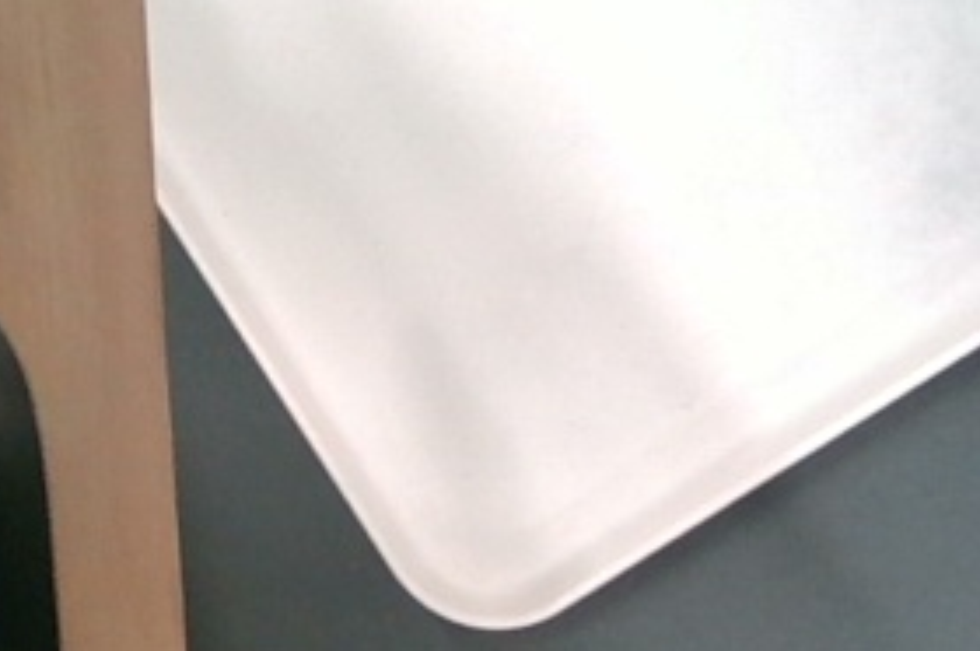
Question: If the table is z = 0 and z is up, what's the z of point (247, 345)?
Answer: Its height is 0.0 centimetres.

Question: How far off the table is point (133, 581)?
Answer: It's 17.4 centimetres up.

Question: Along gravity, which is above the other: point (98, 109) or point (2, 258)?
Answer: Point (2, 258) is higher.

